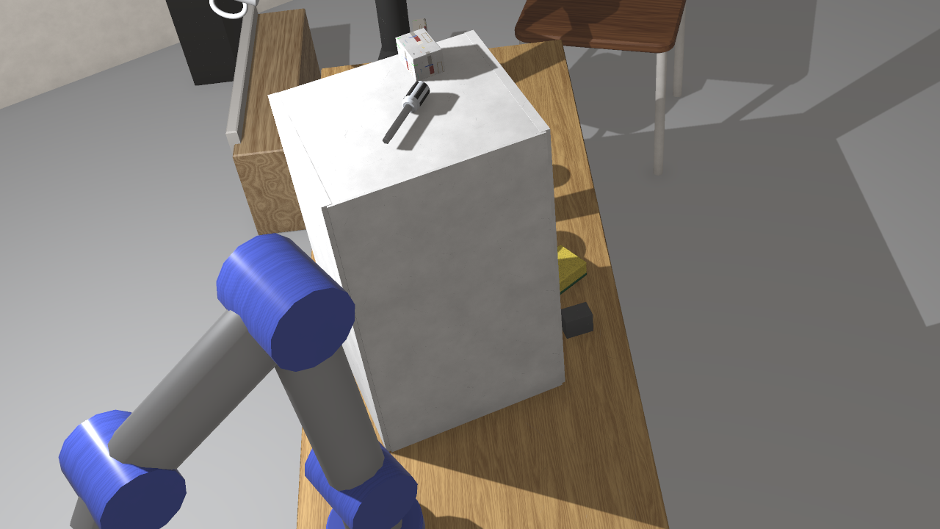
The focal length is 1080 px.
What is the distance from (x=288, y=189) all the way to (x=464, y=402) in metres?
1.521

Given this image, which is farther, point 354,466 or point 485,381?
point 485,381

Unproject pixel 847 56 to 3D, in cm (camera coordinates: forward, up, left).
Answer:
(348.9, 67.0, -121.7)

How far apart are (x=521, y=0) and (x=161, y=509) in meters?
2.951

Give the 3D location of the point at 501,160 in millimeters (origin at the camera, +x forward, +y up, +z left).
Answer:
(1382, 133, -41)

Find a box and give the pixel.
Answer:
(420, 54)

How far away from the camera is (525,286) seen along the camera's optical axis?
156.0 cm

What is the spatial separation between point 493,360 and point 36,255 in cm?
206.0

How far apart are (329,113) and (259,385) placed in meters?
1.463

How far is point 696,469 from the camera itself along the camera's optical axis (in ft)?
8.117

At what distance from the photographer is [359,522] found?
56.41 inches

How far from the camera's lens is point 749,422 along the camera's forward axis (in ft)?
8.363

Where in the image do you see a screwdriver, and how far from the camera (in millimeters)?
(408, 106), 1419 millimeters

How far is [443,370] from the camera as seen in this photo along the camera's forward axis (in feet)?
5.290

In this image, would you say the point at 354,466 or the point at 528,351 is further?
the point at 528,351

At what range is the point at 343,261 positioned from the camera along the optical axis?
1.389 metres

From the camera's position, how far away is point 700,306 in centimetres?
281.6

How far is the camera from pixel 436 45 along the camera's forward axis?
4.842 ft

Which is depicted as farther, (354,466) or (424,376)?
(424,376)
